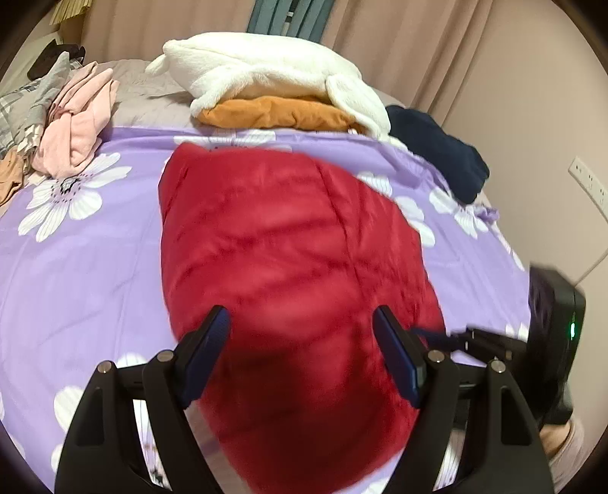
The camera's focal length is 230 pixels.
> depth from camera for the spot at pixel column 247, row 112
358 mm.
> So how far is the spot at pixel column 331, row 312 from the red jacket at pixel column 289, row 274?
31 mm.
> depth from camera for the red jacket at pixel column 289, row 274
126 mm.
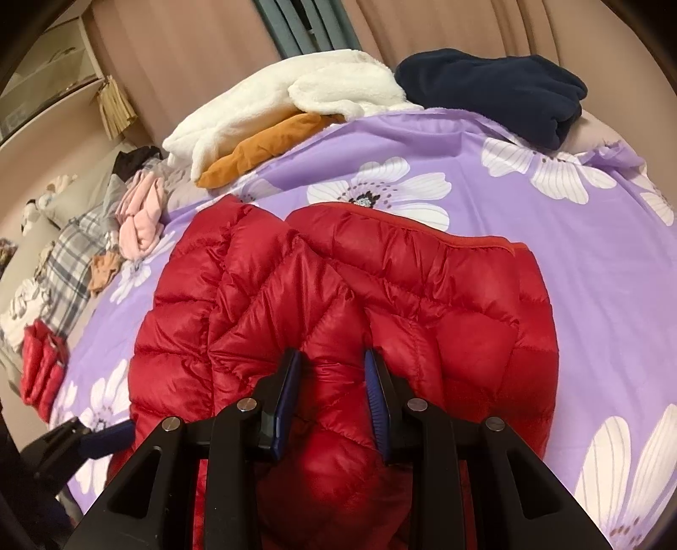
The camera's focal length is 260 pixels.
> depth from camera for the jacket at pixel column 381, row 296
129 mm.
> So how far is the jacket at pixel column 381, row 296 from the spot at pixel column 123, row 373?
411 mm.
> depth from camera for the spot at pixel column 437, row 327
119 mm.
